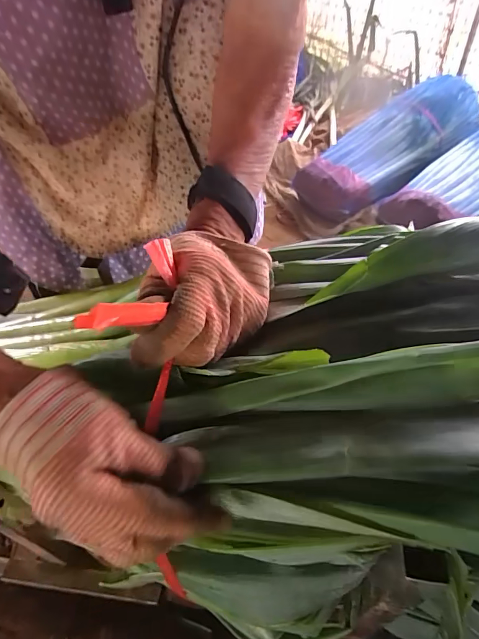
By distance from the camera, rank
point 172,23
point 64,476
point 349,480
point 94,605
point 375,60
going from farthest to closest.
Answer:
1. point 375,60
2. point 94,605
3. point 172,23
4. point 349,480
5. point 64,476

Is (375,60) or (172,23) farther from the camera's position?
(375,60)

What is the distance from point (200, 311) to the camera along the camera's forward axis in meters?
0.215

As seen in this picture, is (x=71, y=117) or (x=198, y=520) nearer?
(x=198, y=520)

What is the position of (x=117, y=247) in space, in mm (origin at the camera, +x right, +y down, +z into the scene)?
(-167, -96, 548)

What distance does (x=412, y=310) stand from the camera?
10.33 inches

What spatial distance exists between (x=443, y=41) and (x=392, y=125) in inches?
24.56

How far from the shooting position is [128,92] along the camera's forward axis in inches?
16.69

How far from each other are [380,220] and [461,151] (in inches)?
12.75

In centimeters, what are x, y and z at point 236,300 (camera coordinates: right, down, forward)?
(-0.1, -1.0, 24.3)

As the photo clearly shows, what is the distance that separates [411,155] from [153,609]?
1376 mm

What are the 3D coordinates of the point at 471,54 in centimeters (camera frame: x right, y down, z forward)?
(88.0, -99.1, 152.9)

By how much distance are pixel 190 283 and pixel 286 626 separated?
9.63 inches

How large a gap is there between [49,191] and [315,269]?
1.104ft

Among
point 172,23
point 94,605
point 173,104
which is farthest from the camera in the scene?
point 94,605

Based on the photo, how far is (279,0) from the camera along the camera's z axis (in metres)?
0.302

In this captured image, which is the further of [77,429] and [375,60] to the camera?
[375,60]

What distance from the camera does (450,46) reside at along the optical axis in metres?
1.564

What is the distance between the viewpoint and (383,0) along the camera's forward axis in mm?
1661

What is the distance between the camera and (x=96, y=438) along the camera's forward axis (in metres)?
0.188

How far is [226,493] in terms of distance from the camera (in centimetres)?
22.9

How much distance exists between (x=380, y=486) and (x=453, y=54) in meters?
1.915

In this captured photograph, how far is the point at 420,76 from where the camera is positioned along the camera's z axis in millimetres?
1679
